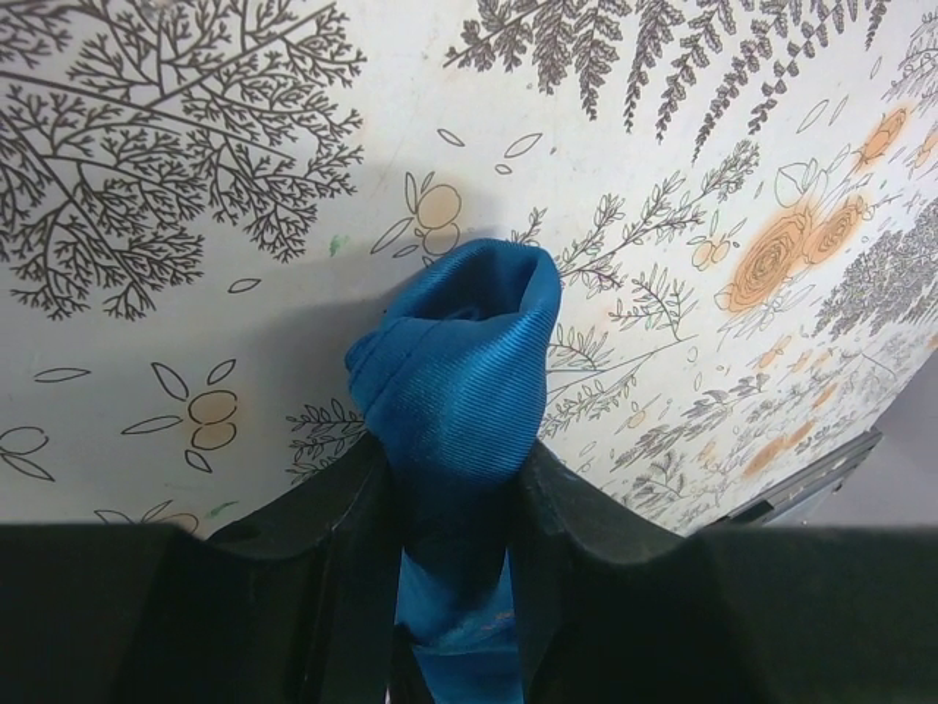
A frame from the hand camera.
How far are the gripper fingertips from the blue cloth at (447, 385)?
About 1.9 in.
